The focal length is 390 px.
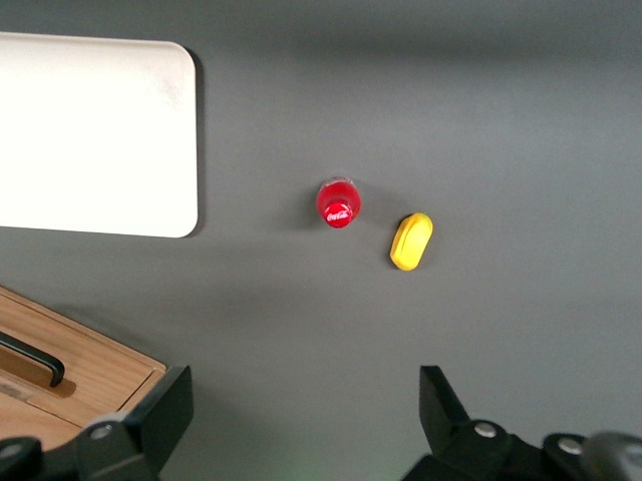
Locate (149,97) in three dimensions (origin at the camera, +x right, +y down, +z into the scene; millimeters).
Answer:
(-241, -197, 526)

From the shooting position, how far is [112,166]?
21.66 inches

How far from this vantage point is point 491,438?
3.57 inches

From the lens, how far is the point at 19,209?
56.9cm

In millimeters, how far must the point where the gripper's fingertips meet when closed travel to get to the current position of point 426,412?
51

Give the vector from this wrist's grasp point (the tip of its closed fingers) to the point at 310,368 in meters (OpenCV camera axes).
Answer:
(-0.015, 0.152, 0.466)

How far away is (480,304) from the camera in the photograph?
1.929 ft

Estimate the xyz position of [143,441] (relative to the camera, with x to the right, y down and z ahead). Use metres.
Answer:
(-0.051, 0.057, 0.108)

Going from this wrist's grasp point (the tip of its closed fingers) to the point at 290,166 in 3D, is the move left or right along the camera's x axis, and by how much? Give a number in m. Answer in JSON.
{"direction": "left", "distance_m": 0.040}

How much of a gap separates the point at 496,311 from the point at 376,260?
0.203m

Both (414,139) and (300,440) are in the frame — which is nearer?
(414,139)

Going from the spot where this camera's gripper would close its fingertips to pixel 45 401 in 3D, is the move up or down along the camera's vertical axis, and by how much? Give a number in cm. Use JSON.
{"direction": "down", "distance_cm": 14.3}

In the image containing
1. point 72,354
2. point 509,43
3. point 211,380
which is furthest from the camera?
point 211,380

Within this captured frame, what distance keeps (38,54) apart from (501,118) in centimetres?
63.1

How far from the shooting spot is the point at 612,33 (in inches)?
19.59

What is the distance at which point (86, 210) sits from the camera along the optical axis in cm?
56.7

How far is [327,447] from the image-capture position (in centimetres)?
65.7

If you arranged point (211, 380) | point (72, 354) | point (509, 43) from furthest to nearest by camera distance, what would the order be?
point (211, 380) > point (72, 354) > point (509, 43)

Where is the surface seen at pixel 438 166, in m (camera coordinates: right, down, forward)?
(0.158, -0.104, 0.540)

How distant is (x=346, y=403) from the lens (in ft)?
2.084

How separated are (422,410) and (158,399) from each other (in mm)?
89

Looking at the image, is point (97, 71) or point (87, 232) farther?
point (87, 232)

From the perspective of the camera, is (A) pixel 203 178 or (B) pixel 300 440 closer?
(A) pixel 203 178

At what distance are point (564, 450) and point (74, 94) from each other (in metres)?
0.645

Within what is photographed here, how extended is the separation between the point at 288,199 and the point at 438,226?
8.70 inches

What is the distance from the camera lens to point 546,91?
0.515 m

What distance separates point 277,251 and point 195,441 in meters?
0.374
